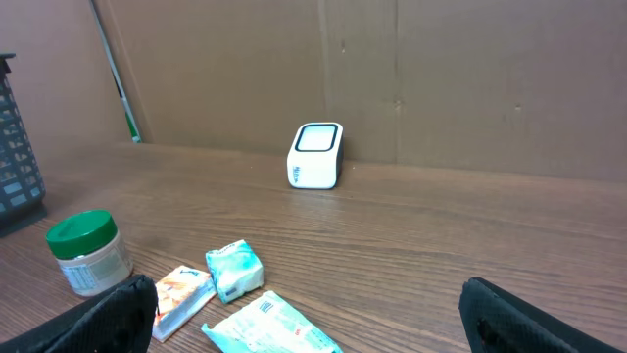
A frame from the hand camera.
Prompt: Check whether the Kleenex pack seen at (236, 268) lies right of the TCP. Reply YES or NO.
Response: NO

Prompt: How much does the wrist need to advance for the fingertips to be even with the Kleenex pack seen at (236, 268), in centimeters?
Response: around 20.3 cm

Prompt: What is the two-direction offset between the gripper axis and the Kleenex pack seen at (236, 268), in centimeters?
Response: 8.3 cm left, 16.7 cm down

